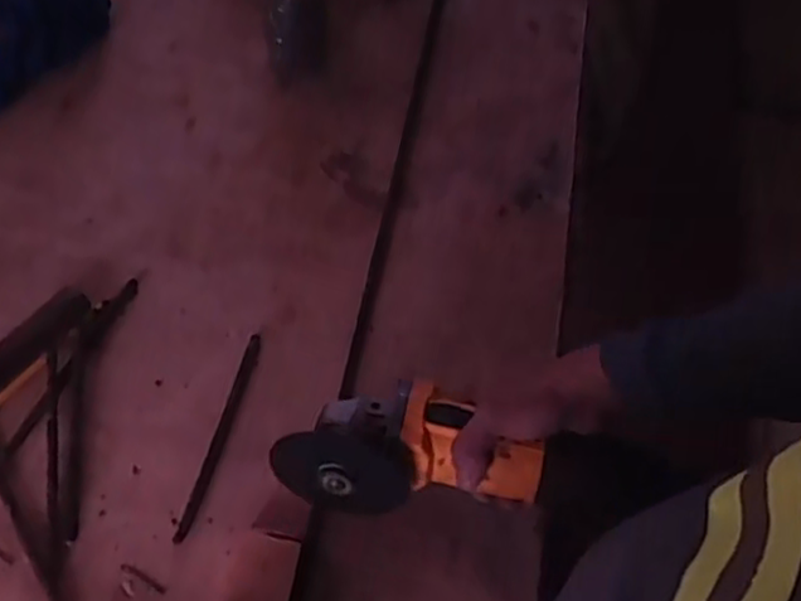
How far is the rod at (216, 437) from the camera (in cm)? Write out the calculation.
Opposite edges: (260, 334), (178, 544)
Real size ≈ 19.5 cm
Size in pixels = √((260 - 178)² + (544 - 334)²) = 225 px
Focal length ≈ 840 px
Depth = focal length × real size / size in pixels = 840 × 19.5 / 225 = 72.8 cm
